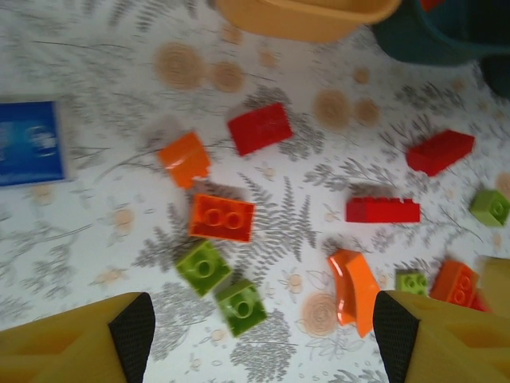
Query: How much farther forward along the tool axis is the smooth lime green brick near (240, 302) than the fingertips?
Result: 10.9 cm
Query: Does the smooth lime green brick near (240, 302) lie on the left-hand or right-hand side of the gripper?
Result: left
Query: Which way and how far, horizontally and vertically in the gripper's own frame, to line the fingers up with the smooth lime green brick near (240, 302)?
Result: left by 1.6 cm / down by 11.0 cm
